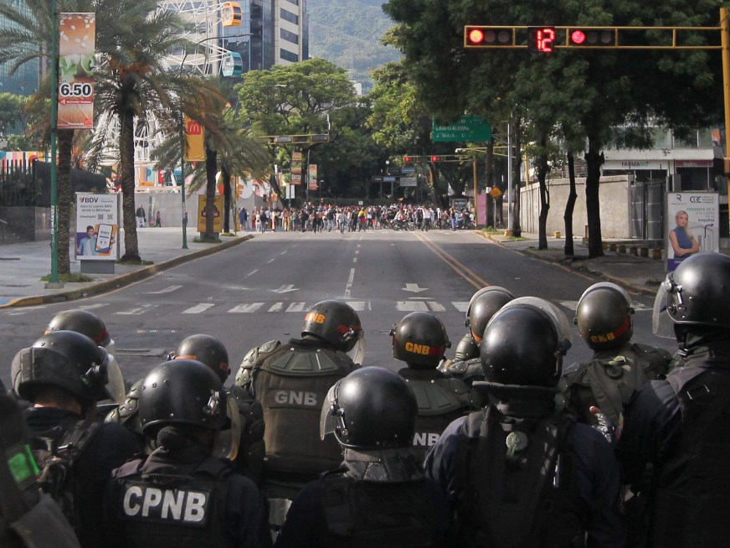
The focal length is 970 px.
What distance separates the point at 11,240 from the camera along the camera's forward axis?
39350mm

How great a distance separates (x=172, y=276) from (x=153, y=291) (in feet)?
17.2

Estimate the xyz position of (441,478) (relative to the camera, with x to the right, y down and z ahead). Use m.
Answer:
(0.27, 0.72, 3.41)

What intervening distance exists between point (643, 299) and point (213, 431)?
20929 mm

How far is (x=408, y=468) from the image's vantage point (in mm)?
3229

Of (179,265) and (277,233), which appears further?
(277,233)

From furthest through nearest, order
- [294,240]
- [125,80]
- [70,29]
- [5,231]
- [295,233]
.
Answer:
[295,233] > [294,240] > [5,231] > [125,80] > [70,29]

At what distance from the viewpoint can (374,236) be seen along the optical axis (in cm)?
5822

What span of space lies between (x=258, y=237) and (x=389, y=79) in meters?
12.2

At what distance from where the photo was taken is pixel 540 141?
36.2 m

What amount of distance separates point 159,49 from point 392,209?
165 ft

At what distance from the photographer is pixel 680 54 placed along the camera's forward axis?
25767 mm

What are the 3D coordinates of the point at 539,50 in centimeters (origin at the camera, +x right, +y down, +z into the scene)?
(370, -472, 2055)

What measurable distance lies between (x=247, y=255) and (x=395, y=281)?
45.2ft

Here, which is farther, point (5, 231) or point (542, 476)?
point (5, 231)

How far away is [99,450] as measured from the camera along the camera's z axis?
3388 mm

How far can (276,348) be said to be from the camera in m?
5.19

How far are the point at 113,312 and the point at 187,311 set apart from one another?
1491 millimetres

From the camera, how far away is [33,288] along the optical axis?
24.2 metres

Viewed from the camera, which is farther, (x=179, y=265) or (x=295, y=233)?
(x=295, y=233)

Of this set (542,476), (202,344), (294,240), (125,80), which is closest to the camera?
(542,476)

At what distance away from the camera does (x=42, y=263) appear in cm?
3179

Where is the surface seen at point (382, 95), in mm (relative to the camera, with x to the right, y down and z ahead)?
(1334, -13821, 75552)
